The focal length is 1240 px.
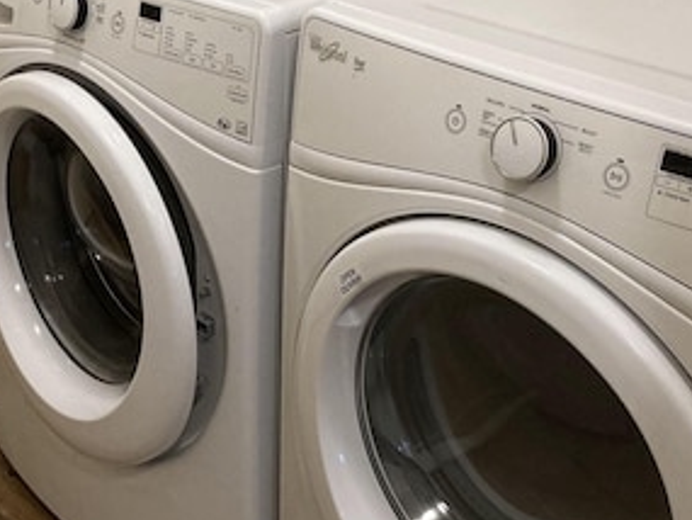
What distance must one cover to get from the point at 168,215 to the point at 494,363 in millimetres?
402

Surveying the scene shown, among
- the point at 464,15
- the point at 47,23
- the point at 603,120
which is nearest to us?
the point at 603,120

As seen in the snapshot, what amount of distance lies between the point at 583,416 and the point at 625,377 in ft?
0.74

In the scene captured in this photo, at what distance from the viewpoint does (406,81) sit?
46.2 inches

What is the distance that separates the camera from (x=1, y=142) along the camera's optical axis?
1.65 meters

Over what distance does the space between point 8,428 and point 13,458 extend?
5 cm

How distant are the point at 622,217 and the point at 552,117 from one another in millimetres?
104

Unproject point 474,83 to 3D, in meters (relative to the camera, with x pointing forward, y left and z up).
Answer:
(1.13, -0.12, 0.16)

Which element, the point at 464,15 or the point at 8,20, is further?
the point at 8,20

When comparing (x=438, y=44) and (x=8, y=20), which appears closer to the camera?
(x=438, y=44)

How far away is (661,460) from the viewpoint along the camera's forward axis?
3.47 ft

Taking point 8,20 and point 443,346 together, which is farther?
point 8,20

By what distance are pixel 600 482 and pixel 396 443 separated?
0.22 m

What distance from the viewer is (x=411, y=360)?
135 cm

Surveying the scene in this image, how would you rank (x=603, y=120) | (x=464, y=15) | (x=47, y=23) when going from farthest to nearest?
1. (x=47, y=23)
2. (x=464, y=15)
3. (x=603, y=120)

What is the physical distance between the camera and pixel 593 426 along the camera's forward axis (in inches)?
49.6

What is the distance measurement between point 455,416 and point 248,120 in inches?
15.3

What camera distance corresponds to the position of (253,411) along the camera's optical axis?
1471 mm

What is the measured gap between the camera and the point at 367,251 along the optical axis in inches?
47.6

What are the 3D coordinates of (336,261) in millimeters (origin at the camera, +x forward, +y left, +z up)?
(1253, 10, -1)

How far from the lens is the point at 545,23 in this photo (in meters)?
1.25

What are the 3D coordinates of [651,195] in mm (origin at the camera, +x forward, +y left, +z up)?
(1032, -246, 53)

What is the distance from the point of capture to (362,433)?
135cm
